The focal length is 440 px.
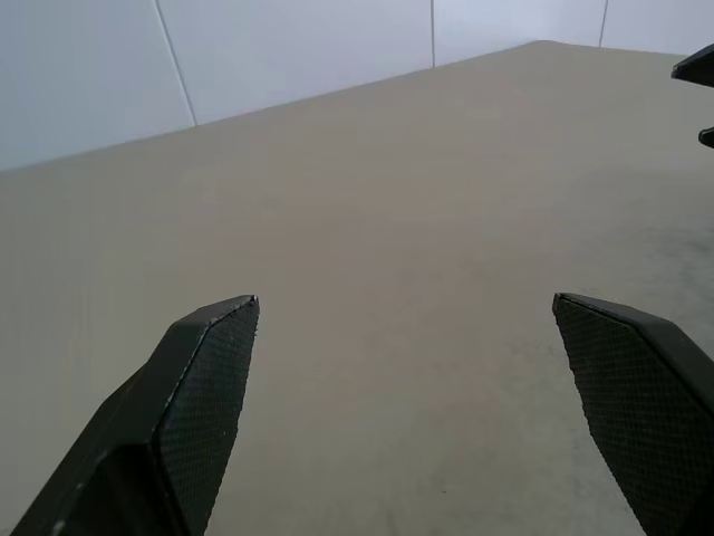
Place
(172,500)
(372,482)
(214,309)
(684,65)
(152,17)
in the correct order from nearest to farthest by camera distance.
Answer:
1. (172,500)
2. (214,309)
3. (372,482)
4. (684,65)
5. (152,17)

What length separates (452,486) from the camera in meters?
0.16

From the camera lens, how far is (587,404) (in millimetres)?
90

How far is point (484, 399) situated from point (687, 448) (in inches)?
5.16

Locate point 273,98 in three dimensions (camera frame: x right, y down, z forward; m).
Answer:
(-0.123, -0.253, 0.647)

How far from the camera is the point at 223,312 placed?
0.277 ft

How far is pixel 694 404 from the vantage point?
62mm

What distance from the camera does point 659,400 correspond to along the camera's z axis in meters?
0.07

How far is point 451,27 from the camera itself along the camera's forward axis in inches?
29.26

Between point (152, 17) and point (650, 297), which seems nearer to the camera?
point (650, 297)

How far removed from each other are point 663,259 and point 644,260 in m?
0.01

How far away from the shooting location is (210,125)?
64.4 cm

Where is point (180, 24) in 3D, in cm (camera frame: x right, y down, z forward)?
(-22.5, -31.3, 55.1)

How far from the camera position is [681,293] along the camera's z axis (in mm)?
236

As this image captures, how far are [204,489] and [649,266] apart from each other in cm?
27.2

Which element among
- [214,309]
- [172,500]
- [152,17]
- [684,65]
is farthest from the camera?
[152,17]

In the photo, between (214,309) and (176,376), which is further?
(214,309)

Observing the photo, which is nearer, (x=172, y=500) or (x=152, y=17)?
(x=172, y=500)

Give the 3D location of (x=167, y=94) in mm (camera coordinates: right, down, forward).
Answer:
(-255, -237, 588)

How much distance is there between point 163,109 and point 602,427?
64.8cm

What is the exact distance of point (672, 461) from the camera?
65mm
